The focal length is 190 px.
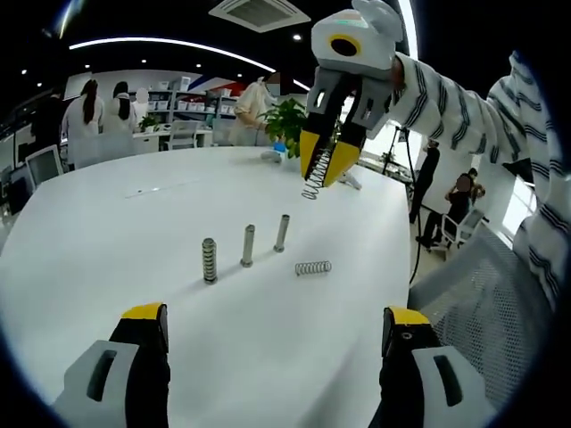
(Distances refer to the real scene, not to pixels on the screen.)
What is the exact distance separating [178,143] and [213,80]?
12.414ft

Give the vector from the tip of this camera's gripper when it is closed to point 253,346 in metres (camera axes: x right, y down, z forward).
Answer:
(-0.029, 0.059, 0.033)

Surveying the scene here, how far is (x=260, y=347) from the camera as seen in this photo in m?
0.149

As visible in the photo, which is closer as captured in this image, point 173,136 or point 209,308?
point 209,308

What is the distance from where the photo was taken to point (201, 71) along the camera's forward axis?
159.98 inches

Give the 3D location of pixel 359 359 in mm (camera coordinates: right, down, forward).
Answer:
(81, 142, 144)

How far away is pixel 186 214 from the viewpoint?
1.100ft

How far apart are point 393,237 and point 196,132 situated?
10.728ft

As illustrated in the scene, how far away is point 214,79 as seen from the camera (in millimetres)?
4460

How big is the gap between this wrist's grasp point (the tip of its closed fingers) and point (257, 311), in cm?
8.6

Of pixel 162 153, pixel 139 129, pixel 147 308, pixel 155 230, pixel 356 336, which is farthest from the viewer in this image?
pixel 139 129

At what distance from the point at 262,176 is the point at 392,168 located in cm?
301.7

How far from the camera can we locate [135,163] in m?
0.604

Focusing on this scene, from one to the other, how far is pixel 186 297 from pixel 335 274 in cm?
20.6

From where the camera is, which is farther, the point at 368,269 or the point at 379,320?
the point at 368,269

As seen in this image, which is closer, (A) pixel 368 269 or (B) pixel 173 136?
(A) pixel 368 269

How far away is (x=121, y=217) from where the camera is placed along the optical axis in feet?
0.901

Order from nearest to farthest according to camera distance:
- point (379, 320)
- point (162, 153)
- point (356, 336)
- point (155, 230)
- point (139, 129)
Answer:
1. point (356, 336)
2. point (379, 320)
3. point (155, 230)
4. point (162, 153)
5. point (139, 129)

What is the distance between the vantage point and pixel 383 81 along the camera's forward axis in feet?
0.410

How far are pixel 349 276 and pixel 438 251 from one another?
3.154 metres

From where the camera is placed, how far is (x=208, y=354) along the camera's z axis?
130mm

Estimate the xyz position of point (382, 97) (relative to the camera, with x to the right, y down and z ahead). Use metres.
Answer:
(0.096, -0.118, 0.131)

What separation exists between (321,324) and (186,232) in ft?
0.806

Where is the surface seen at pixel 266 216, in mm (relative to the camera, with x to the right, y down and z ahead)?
(-30, -12, 390)

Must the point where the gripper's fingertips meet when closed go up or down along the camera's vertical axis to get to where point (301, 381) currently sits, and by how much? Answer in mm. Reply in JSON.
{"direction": "down", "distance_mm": 82}

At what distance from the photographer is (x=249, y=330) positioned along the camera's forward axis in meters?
0.164

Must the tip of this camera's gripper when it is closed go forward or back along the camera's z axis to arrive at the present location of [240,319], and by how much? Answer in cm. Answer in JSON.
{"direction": "forward", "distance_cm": 5.8}
